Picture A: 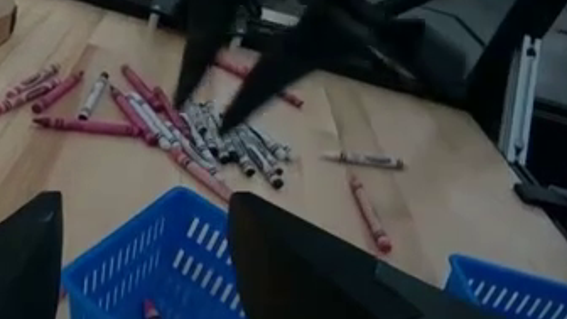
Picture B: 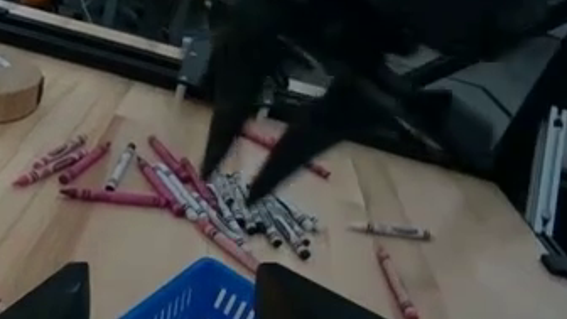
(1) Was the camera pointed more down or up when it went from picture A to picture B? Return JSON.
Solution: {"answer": "up"}
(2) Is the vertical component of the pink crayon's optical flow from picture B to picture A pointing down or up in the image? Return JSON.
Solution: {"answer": "up"}
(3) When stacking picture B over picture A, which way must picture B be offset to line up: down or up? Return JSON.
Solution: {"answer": "up"}
